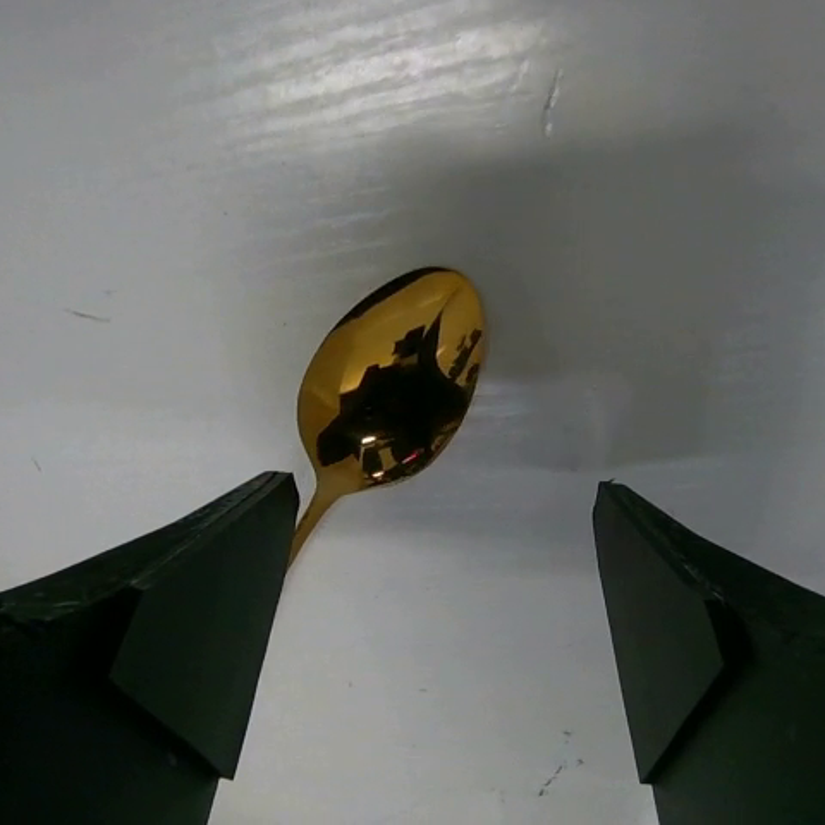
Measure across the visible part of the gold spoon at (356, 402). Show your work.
Real size ~ 3.4 cm
Opposite edges: (310, 364), (428, 463)
Size in the image = sqrt((428 - 310)**2 + (463 - 364)**2) = 154 px
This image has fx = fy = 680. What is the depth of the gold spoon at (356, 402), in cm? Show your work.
Distance from the camera = focal length * real size / size in the image = 680 * 3.4 / 154 = 15.0 cm
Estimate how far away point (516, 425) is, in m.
0.157
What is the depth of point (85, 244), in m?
0.150
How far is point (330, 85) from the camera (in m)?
0.125
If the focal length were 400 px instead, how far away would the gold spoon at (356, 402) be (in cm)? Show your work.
Distance from the camera = focal length * real size / size in the image = 400 * 3.4 / 154 = 8.8 cm
